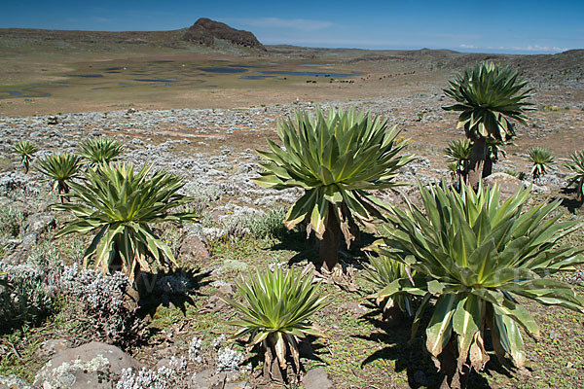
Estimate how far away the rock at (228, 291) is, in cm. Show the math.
Opposite edges: (218, 290), (236, 290)
Physical size ≈ 23.8 cm
Size in the image = 236 − 218 = 18 px
Focal length ≈ 370 px
Distance from the camera = focal length × physical size ÷ size in the image = 370 × 23.8 ÷ 18 = 489.2 cm
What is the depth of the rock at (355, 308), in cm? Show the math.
Opposite edges: (341, 304), (366, 313)
Physical size ≈ 31.6 cm
Size in the image = √((366 − 341)² + (313 − 304)²) = 27 px
Distance from the camera = focal length × physical size ÷ size in the image = 370 × 31.6 ÷ 27 = 433.0 cm
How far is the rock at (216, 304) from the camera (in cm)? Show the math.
Opposite edges: (206, 305), (226, 305)
Physical size ≈ 24.7 cm
Size in the image = 226 − 206 = 20 px
Distance from the camera = focal length × physical size ÷ size in the image = 370 × 24.7 ÷ 20 = 456.9 cm
